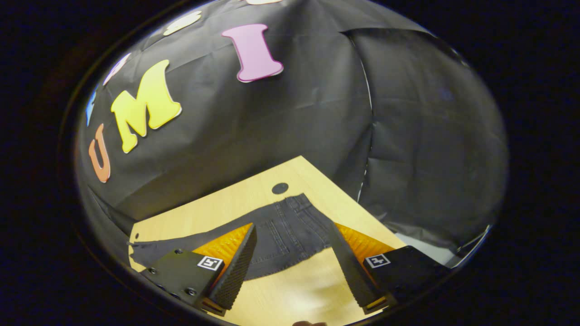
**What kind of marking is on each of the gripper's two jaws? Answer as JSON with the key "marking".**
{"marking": "black and white square tag"}

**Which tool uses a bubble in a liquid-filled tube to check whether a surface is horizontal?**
A spirit level

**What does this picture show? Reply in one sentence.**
A wide, rounded camera view shows a two-jawed gripper over a dark garment on a table, with colourful letters on a dark backdrop behind it.

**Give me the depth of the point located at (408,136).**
48.4 cm

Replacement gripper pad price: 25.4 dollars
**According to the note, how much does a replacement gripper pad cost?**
A replacement gripper pad costs 25.4 dollars.

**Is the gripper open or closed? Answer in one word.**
Open

